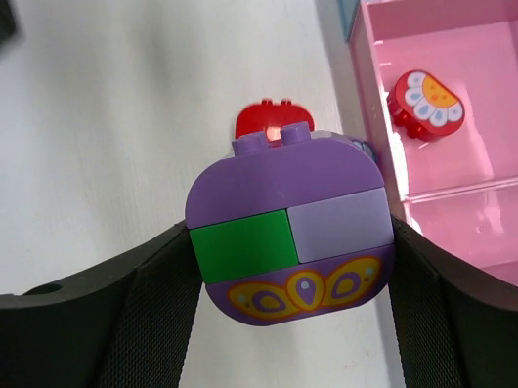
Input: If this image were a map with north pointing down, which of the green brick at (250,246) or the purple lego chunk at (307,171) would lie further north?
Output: the green brick
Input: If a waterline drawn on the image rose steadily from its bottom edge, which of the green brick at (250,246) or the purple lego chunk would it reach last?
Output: the purple lego chunk
